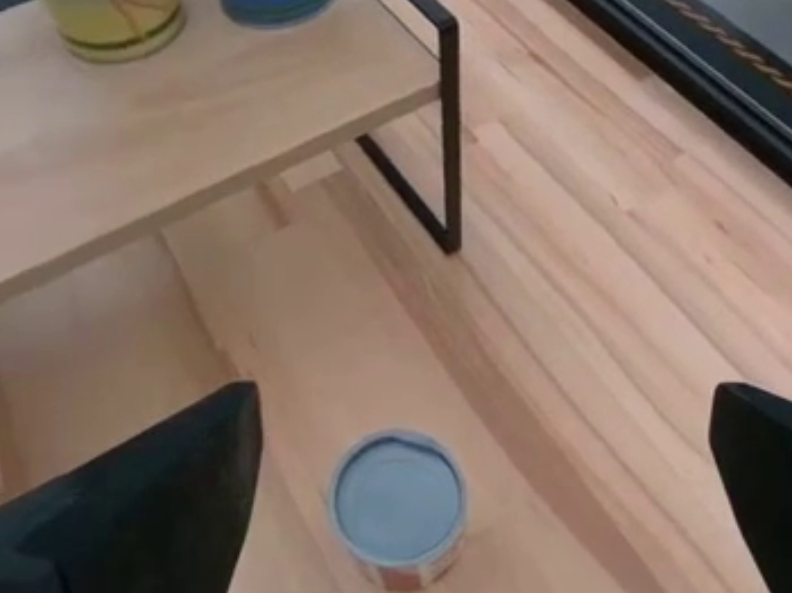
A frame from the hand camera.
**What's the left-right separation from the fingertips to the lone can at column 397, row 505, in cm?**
Should be 2.5 centimetres to the left.

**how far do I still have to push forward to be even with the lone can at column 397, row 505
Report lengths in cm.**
18.9 centimetres.

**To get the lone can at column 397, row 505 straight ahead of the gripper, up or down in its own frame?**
It's down.

